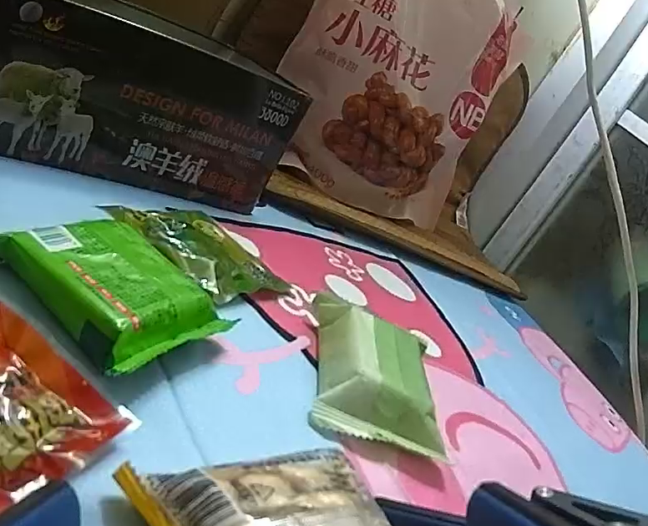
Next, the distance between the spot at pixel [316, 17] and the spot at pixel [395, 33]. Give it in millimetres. 63mm
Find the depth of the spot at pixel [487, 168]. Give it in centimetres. 74.7cm
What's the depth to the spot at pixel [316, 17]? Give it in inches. 18.2in
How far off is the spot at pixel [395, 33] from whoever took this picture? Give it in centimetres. 46.9cm
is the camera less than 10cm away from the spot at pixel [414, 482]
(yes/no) no
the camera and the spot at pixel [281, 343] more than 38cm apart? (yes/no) no
